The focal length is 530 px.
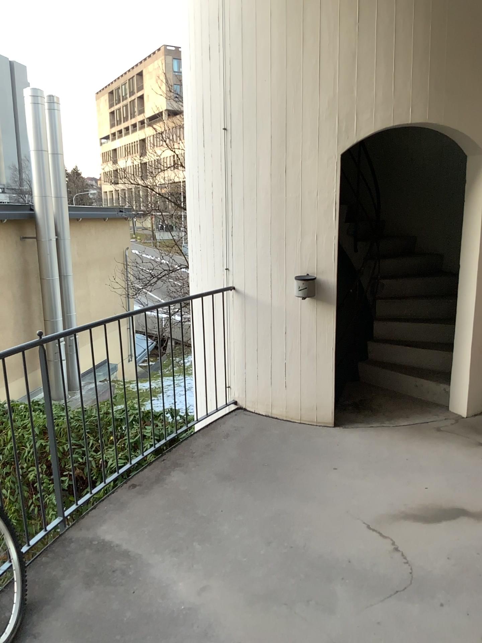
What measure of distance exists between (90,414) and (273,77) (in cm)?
258

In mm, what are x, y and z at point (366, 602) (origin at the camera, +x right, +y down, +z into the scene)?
(527, 1201, 2217)

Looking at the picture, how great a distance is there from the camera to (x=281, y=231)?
3.92 meters

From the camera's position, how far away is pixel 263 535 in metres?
2.68

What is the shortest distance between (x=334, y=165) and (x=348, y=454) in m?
1.97

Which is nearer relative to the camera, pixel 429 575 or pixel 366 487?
pixel 429 575

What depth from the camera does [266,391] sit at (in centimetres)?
422

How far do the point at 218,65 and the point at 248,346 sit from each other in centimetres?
218

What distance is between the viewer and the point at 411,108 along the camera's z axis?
11.8ft

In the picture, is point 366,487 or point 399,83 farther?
point 399,83

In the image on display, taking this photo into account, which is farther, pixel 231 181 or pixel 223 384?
pixel 223 384

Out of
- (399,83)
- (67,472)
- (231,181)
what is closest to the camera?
(67,472)

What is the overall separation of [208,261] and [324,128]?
1416 mm

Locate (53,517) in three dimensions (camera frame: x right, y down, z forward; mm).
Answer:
(-960, 1040, 2727)

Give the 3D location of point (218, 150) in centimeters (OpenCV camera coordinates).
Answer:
(-17, -129, 419)

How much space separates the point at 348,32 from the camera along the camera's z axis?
11.6 ft

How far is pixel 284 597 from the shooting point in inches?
88.2

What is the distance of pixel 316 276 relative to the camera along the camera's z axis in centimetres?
387

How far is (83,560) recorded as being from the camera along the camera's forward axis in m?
2.49

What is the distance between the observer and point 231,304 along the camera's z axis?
171 inches

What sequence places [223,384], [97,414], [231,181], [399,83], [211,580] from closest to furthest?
[211,580], [97,414], [399,83], [231,181], [223,384]

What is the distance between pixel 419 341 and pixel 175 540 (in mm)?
3097

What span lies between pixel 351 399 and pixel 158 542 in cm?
247
